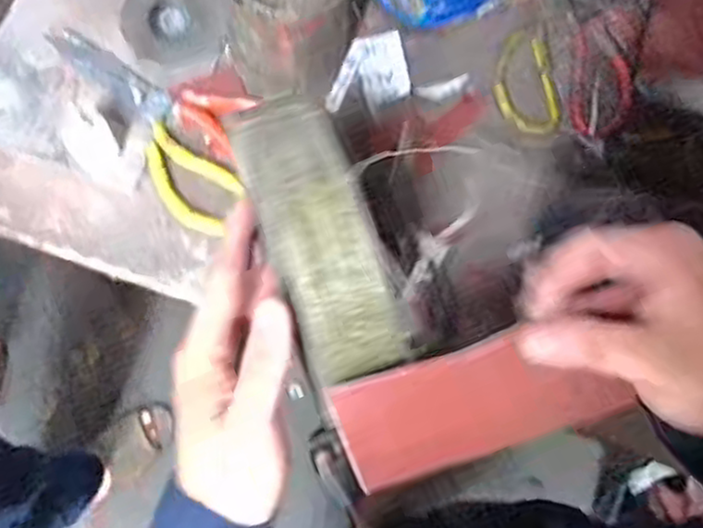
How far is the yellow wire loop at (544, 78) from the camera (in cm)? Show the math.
Edge pixels: (519, 30), (544, 136)
Actual size ≈ 9.0 cm
Size in the image = √((544 − 519)² + (136 − 30)²) = 109 px
Focal length ≈ 740 px
Depth = focal length × actual size ÷ size in the image = 740 × 9.0 ÷ 109 = 61.1 cm
